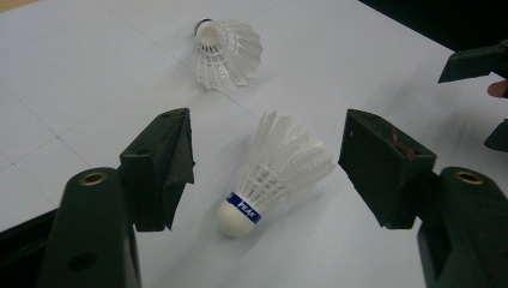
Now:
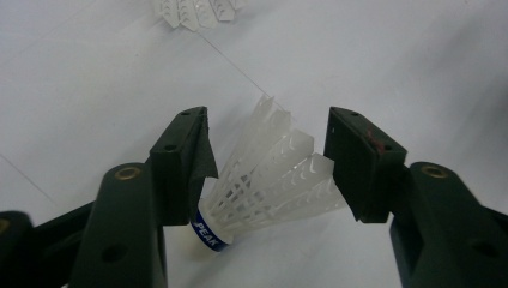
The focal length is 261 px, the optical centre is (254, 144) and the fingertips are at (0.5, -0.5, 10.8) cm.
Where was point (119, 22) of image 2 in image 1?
[172, 87]
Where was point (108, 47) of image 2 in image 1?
[164, 101]
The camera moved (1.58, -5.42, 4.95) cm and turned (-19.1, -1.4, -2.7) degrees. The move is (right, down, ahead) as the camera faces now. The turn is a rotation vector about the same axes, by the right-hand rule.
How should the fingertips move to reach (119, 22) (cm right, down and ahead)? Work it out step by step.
In image 1: (172, 87)
Lens distortion: small
Without the rotation = (172, 87) rotated by (19.1, 1.4, 2.7) degrees = (173, -19)
Disparity in x = 173 - 119 = 54 px
Pixels from centre = 173 - 254 = -81 px
Depth = (focal length × move right - pixels from centre × move ahead) / disparity = (261 × 1.58 - (-81) × 4.95) / 54 = (412.38 - (-400.95)) / 54 = 813.33 / 54 = 15.1 cm
Right of the camera = (x - centre x) × depth / focal length = (119 - 254) × 15.1 / 261 = -7.8 cm
Down from the camera = (y - centre y) × depth / focal length = (22 - 144) × 15.1 / 261 = -7.1 cm
Offset = (right, down, depth) - fingertips = (-7.8, -7.1, 15.1) - (0.5, -0.5, 10.8) = (-8.3, -6.6, 4.3) cm
Between the fingers? no
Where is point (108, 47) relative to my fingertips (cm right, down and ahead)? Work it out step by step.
In image 1: (164, 101)
Lens distortion: small
Without the rotation = (164, 101) rotated by (19.1, 1.4, 2.7) degrees = (165, -1)
Disparity in x = 165 - 108 = 57 px
Pixels from centre = 165 - 254 = -89 px
Depth = (focal length × move right - pixels from centre × move ahead) / disparity = (261 × 1.58 - (-89) × 4.95) / 57 = (412.38 - (-440.55)) / 57 = 852.93 / 57 = 15.0 cm
Right of the camera = (x - centre x) × depth / focal length = (108 - 254) × 15.0 / 261 = -8.4 cm
Down from the camera = (y - centre y) × depth / focal length = (47 - 144) × 15.0 / 261 = -5.6 cm
Offset = (right, down, depth) - fingertips = (-8.4, -5.6, 15.0) - (0.5, -0.5, 10.8) = (-8.9, -5.1, 4.2) cm
Between the fingers? no
